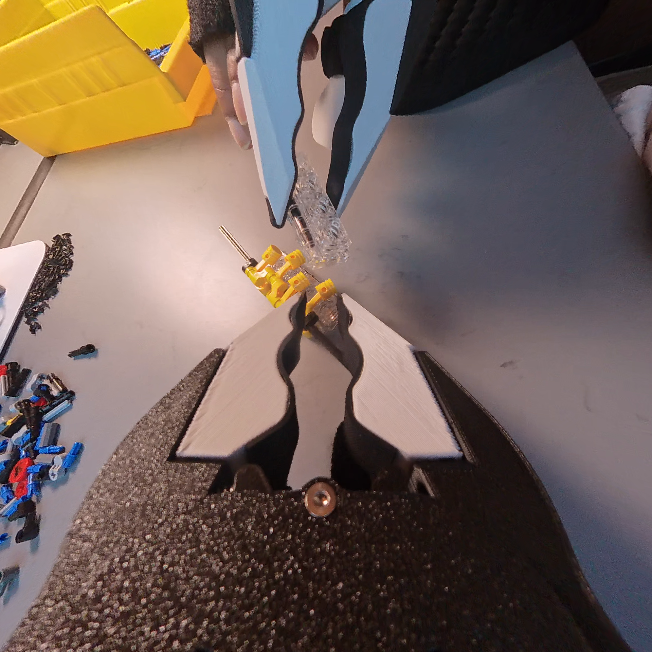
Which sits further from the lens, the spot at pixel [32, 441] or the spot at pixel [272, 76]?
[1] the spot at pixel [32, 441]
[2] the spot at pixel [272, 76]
1
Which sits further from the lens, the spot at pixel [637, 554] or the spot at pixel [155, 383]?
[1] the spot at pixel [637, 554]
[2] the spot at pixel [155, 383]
2
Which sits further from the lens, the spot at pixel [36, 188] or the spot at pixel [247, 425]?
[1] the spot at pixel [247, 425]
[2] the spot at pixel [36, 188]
2
